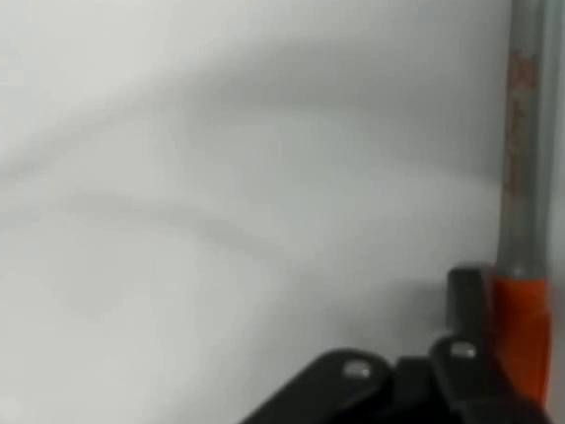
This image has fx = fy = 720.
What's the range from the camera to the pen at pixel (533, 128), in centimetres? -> It's 15.0 centimetres away.
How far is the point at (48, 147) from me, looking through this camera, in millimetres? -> Around 162 millimetres.
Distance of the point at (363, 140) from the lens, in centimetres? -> 15.9 centimetres from the camera.
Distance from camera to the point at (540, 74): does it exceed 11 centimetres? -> yes
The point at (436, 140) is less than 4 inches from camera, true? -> no
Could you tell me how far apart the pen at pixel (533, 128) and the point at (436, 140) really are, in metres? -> That's roughly 0.021 metres.
